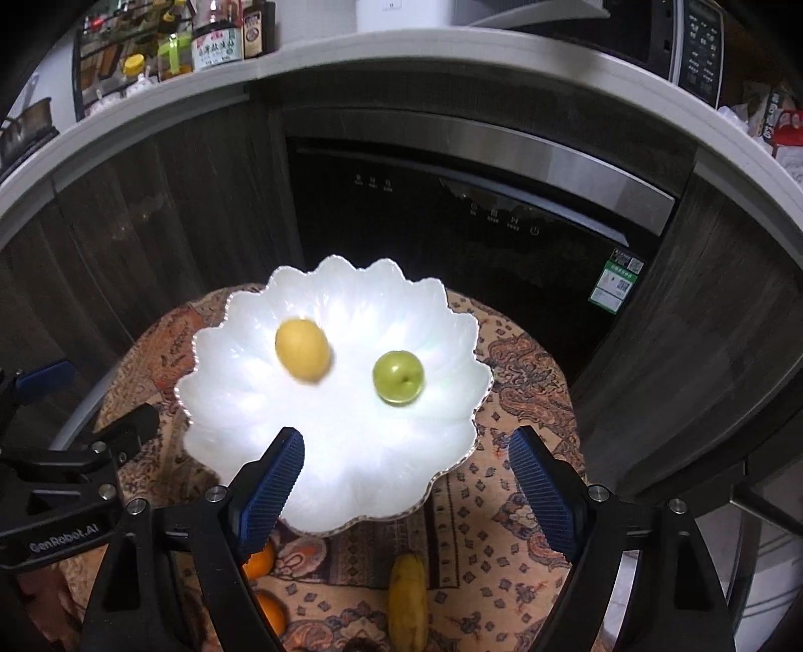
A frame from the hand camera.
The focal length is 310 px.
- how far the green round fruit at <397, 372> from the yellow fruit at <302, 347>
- 9.0 centimetres
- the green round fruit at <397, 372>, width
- 4.6 centimetres
